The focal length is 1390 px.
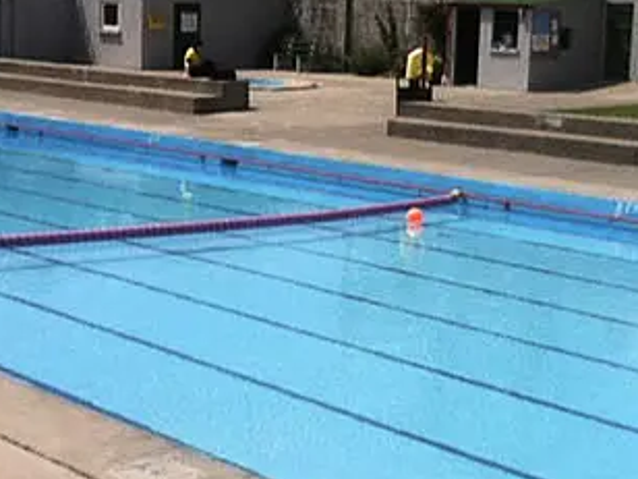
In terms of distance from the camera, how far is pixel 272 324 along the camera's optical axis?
937cm

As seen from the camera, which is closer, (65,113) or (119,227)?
(119,227)

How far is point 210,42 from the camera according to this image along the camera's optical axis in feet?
109

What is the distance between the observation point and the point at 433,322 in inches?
379

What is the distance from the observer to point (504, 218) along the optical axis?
14126 mm

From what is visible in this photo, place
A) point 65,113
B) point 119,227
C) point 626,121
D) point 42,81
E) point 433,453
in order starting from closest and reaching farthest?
point 433,453
point 119,227
point 626,121
point 65,113
point 42,81

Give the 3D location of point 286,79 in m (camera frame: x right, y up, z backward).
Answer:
(-0.68, 3.41, -29.69)

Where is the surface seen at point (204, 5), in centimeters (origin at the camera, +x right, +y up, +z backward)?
(-270, 553, -3287)

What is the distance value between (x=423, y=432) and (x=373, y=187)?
28.6 ft

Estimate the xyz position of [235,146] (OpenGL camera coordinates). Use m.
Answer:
(-1.07, 1.19, -17.80)

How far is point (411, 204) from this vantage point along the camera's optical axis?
14.3 meters

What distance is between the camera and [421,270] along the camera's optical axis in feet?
37.6

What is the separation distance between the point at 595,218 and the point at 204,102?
10.3 metres

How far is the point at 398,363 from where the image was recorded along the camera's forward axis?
8479mm

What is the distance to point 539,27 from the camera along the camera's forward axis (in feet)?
84.8

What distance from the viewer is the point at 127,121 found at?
21.2 metres

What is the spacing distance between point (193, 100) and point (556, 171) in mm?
8100

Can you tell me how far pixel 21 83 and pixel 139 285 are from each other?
17.0 metres

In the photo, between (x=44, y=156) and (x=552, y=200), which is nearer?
(x=552, y=200)

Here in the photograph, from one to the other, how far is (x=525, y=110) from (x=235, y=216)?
259 inches

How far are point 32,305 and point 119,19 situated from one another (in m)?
24.0

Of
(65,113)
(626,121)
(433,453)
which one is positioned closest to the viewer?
(433,453)

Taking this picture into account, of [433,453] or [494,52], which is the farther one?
[494,52]
